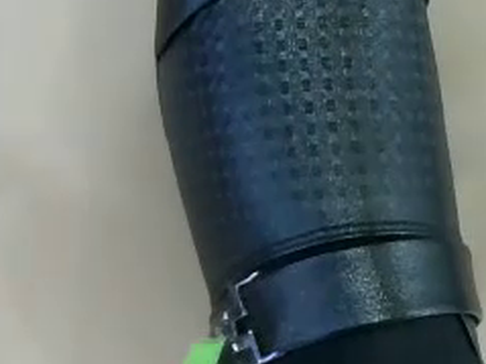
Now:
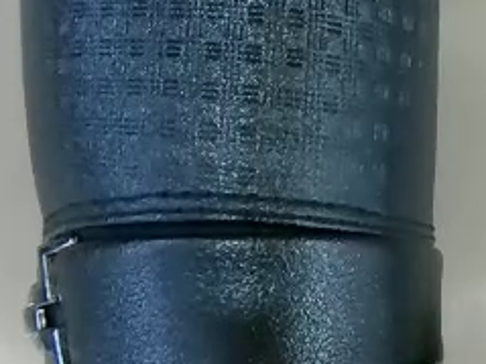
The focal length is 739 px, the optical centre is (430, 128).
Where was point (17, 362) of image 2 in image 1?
out of view
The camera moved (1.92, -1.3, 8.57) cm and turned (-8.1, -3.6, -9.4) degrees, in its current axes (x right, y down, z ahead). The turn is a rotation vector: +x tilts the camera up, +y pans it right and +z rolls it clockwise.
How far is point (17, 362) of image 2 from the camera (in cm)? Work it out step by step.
In image 1: out of view, so can't triangulate
Estimated depth ≈ 20.7 cm
